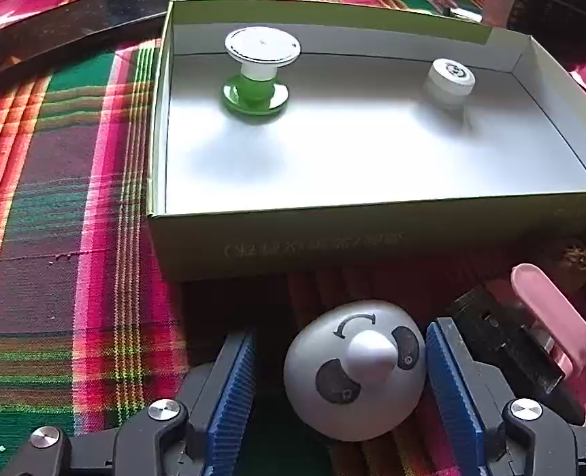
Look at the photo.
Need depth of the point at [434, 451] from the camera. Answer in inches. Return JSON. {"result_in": 4.5}
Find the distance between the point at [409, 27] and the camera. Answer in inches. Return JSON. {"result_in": 8.8}
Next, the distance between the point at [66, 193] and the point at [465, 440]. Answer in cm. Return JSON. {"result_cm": 16.3}
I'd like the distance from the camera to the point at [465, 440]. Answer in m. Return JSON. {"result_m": 0.073}
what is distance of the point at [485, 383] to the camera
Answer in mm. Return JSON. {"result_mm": 82}
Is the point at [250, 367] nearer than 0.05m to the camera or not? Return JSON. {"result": false}
